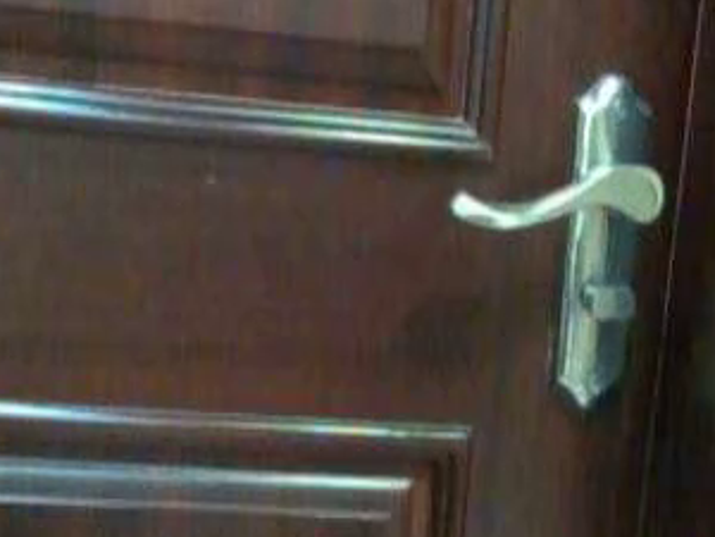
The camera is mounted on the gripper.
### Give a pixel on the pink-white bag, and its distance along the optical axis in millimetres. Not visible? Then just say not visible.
not visible

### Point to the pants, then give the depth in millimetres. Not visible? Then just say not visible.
not visible

